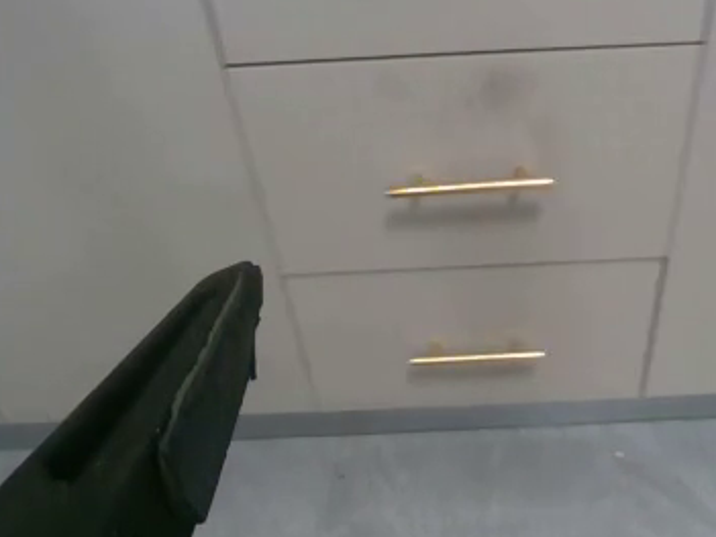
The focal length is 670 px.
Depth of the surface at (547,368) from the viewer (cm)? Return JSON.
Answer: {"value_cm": 78.4}
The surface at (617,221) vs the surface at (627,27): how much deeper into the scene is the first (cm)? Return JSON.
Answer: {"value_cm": 11.5}
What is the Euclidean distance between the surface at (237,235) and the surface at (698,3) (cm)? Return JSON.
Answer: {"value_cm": 47.6}
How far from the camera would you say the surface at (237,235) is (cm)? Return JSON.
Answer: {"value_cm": 71.0}
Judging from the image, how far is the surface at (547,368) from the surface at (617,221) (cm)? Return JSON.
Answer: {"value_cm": 22.0}
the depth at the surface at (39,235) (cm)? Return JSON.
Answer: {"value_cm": 73.6}
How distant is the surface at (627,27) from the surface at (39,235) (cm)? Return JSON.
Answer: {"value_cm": 59.8}
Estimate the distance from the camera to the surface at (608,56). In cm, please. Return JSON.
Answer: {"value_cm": 54.9}
